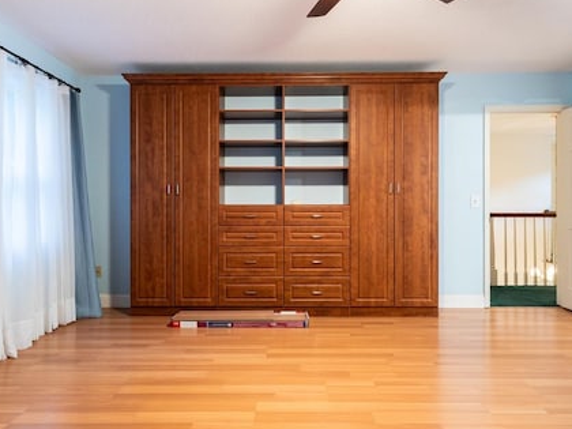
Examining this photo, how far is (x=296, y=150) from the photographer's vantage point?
484cm

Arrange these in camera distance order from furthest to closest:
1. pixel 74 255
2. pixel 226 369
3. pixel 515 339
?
pixel 74 255, pixel 515 339, pixel 226 369

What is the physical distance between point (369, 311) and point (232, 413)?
2395mm

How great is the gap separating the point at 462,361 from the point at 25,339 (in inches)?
124

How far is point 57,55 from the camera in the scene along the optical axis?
415 cm

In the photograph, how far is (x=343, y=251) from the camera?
14.4 ft

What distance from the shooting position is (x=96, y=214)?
489cm

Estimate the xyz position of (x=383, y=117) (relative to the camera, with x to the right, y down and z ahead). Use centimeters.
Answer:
(95, -94, 438)

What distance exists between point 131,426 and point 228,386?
63cm

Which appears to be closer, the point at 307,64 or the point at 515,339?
the point at 515,339

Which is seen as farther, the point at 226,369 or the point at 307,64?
the point at 307,64

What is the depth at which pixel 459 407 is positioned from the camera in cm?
234

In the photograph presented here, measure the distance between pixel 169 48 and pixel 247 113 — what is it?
1029mm

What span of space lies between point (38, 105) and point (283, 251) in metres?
2.50

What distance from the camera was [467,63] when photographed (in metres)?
4.42

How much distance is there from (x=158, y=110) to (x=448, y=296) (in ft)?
11.6

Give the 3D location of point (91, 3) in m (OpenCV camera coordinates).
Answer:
(-1.33, -1.45, 3.06)

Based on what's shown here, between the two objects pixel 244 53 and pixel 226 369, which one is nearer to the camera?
pixel 226 369

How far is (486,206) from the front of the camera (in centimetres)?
480

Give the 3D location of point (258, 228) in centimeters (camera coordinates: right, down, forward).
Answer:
(-27, 13, 440)

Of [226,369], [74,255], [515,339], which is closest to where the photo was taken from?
[226,369]

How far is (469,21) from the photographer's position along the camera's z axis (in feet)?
11.1

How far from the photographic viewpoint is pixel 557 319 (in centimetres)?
431
